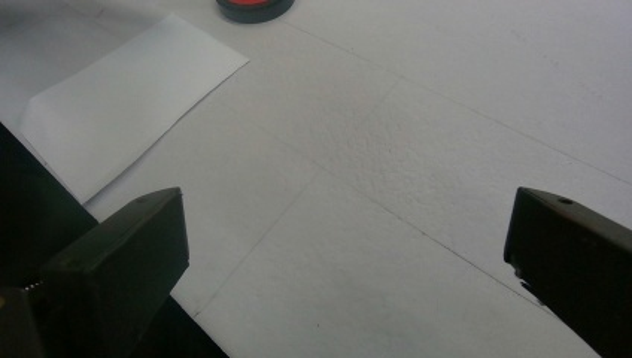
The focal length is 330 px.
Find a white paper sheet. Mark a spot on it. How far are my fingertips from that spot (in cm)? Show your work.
Where the fingertips would meet: at (341, 197), depth ≈ 11.2 cm
White paper sheet: at (97, 118), depth ≈ 22.9 cm
Ahead = object depth - fingertip depth = 22.9 - 11.2 = 11.7 cm
Right of the fingertips ≈ -16.4 cm
Down from the fingertips ≈ -4.9 cm
Total distance = sqrt(ahead^2 + right^2 + down^2) = sqrt(11.7^2 + (-16.4)^2 + (-4.9)^2) = 20.7 cm
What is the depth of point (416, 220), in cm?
17.8
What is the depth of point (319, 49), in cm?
24.7
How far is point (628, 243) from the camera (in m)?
0.06
